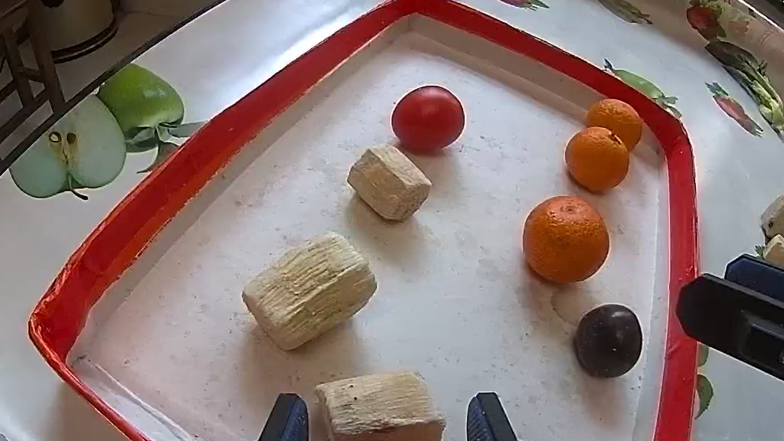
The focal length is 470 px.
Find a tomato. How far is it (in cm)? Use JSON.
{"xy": [428, 119], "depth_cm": 20.4}
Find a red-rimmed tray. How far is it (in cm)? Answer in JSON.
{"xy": [677, 272], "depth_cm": 19.1}
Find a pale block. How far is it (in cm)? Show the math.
Position in the image: (380, 420)
Opposite edges: (327, 429), (437, 409)
Span in pixels = sqrt((437 - 327)^2 + (429 - 409)^2) = 112 px
True span: about 3.0 cm
Depth = focal length * true span / span in pixels = 470 * 3.0 / 112 = 12.6 cm
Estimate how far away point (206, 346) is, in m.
0.151
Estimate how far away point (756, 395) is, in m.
0.183
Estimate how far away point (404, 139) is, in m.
0.211
